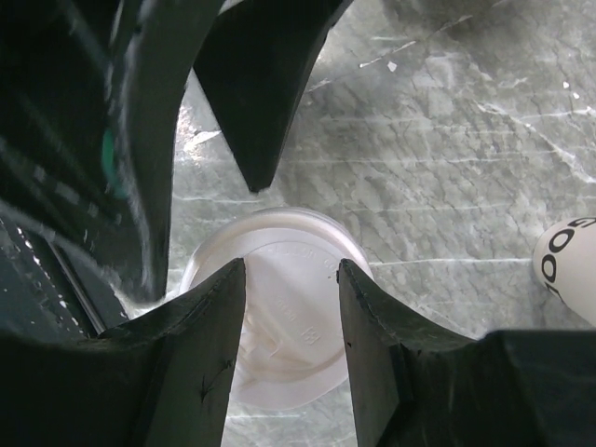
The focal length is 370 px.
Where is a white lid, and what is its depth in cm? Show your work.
Position in the image: (289, 363)
Opposite edges: (243, 217), (330, 390)
Size in the image = √((330 - 243)² + (390 - 217)²) = 194 px
Actual size ≈ 8.2 cm
Depth = focal length × actual size / size in the image = 370 × 8.2 / 194 = 15.6 cm
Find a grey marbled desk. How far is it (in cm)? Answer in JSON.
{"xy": [467, 140], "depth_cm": 25.8}
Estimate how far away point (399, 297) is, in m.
0.279
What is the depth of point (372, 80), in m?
0.251
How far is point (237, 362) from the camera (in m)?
0.152
